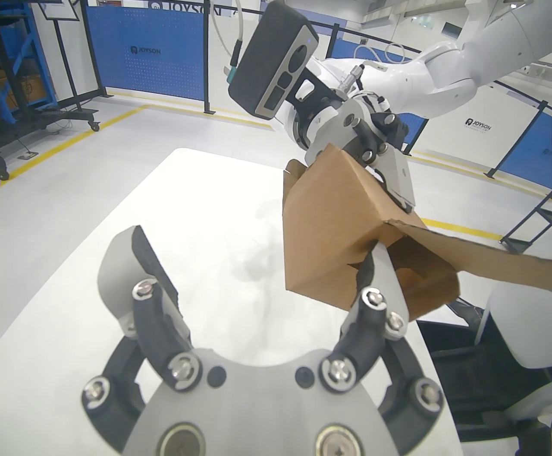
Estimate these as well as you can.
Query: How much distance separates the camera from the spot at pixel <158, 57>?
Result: Looks like 97.1 in.
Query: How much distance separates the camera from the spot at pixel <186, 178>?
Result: Looks like 20.9 in.
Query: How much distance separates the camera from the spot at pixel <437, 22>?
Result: Looks like 129.0 in.
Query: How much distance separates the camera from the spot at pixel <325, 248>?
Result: Looks like 4.9 in.
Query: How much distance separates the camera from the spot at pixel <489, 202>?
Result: Looks like 87.8 in.
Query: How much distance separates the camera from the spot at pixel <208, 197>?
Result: Looks like 19.3 in.
